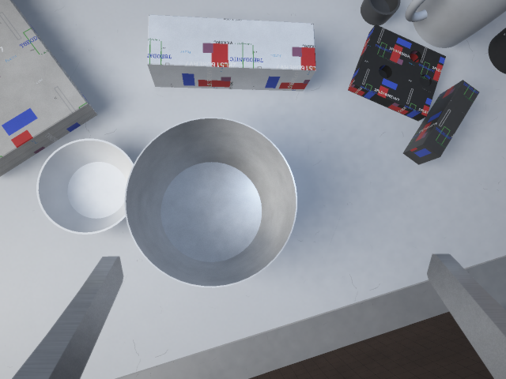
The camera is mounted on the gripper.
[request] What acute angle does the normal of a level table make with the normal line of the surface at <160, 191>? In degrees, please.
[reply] 77 deg
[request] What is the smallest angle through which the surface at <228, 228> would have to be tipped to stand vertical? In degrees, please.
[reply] 90 deg
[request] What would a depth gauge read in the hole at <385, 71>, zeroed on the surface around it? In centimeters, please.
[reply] 1.2 cm
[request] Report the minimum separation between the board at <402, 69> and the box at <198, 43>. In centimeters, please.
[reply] 5.3 cm
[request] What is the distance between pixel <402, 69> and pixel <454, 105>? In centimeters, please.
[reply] 7.0 cm
